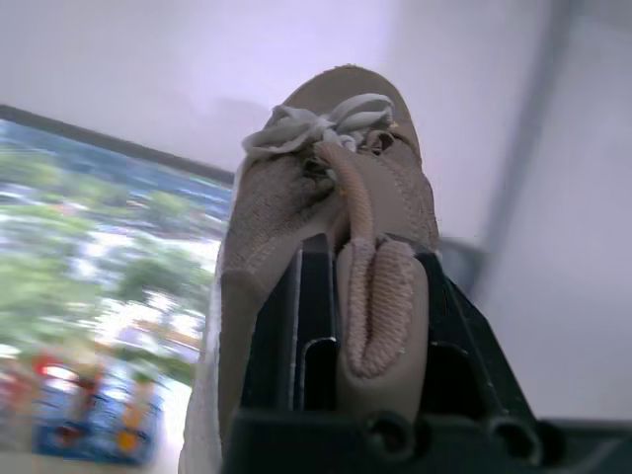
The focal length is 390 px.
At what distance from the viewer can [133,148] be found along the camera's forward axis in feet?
2.77

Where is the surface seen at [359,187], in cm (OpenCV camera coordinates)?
(1.1, -1.2, 9.6)

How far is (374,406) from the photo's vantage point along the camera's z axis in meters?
0.06

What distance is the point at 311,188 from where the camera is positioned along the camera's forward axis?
0.390 feet

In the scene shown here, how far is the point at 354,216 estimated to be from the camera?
0.284 feet

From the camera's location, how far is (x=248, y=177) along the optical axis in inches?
5.19

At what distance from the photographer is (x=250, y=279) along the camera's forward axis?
0.315 ft

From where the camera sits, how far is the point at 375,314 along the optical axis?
0.06 meters

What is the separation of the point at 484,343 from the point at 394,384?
17mm

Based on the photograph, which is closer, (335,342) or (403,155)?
(335,342)

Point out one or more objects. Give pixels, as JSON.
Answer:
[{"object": "large tan shoe", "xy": [326, 169]}]

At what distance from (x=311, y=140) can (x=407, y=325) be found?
8.2cm

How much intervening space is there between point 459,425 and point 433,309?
1.8 centimetres

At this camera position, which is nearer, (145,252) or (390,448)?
(390,448)

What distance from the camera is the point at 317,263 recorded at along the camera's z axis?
73 millimetres

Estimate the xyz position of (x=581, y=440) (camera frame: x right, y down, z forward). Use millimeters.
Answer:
(36, 28, 52)

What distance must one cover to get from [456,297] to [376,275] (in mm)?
15

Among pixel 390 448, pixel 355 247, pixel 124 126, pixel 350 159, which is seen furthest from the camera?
pixel 124 126
